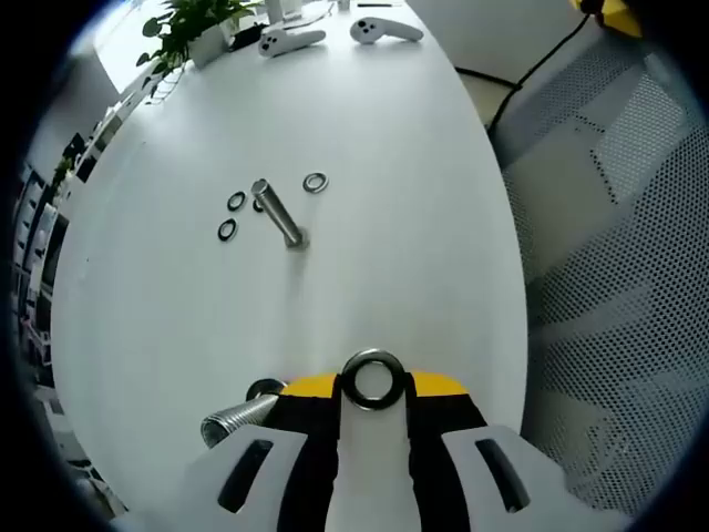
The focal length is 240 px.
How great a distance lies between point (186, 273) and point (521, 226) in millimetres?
286

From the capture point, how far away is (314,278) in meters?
0.14

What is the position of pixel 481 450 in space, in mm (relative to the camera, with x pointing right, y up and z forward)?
(33, -54, 48)

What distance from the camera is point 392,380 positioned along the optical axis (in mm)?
123

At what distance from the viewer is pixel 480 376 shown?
0.12 metres

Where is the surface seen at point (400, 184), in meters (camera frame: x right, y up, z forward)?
(0.023, 0.062, 0.163)

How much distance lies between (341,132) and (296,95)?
0.11 m

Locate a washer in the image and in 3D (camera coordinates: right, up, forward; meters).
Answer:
(373, 378), at (0.003, -0.062, 0.125)

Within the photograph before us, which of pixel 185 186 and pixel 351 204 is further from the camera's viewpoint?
pixel 185 186

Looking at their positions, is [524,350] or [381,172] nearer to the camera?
[524,350]

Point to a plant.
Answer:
[189,29]

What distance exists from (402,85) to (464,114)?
83mm

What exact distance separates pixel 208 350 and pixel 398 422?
136 millimetres

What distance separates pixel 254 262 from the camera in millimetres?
150

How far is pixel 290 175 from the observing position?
0.17 metres

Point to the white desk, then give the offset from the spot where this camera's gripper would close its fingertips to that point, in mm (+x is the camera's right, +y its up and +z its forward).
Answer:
[421, 223], offset (38, 82, 29)

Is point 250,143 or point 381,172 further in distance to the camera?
point 250,143

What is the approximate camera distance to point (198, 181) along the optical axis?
181 millimetres

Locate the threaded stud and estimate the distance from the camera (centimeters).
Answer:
[277, 214], 11.3 centimeters

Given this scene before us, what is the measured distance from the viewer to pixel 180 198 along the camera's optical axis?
0.18 m

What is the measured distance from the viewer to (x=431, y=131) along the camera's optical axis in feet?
0.60
